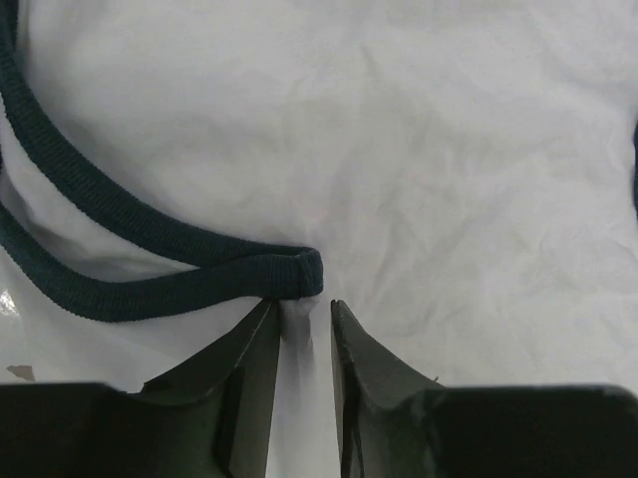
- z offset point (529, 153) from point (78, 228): 45 mm.
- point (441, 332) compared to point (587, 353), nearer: Point (441, 332).
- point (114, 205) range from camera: 133 mm.
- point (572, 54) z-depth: 176 mm.
